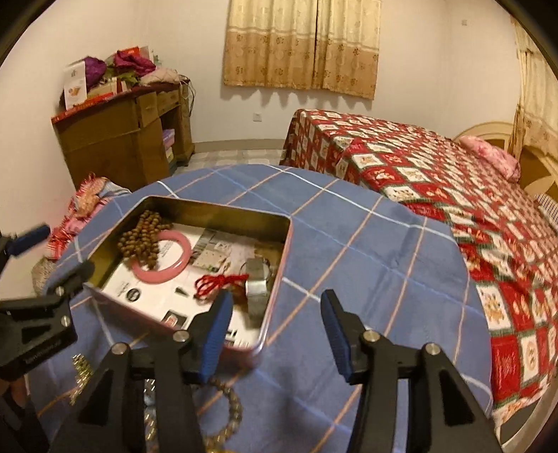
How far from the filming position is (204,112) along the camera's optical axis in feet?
6.04

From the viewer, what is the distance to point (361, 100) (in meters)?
1.93

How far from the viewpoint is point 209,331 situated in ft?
0.26

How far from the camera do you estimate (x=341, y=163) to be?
2.177ft

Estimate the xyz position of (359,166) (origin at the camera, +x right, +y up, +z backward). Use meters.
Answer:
(0.215, 0.161, -0.537)

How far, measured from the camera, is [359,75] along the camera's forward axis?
169.1 cm

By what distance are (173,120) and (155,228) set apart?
1.67m

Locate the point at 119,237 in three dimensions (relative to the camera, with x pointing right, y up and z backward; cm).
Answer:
(-19.1, -1.0, -20.9)

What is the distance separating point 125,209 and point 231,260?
210 mm

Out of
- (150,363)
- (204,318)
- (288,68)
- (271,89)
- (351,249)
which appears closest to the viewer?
(150,363)

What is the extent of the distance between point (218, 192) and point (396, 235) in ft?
0.92

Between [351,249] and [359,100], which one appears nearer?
[351,249]

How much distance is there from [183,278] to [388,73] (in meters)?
2.62

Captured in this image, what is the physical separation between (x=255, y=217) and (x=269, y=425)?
0.20m

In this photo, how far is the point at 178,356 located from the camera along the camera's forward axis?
6.1cm

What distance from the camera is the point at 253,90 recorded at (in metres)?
1.78

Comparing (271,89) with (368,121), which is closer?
(368,121)

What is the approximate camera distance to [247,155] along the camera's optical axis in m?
2.03

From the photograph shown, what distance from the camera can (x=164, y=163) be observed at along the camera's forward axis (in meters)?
1.24

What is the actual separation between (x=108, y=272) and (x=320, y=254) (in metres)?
0.26

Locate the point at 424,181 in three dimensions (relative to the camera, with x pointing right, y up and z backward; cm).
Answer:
(36.5, 12.0, -45.1)

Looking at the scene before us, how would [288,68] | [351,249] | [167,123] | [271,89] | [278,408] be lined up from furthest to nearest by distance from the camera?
[271,89] → [288,68] → [167,123] → [351,249] → [278,408]

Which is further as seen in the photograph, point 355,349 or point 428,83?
point 428,83
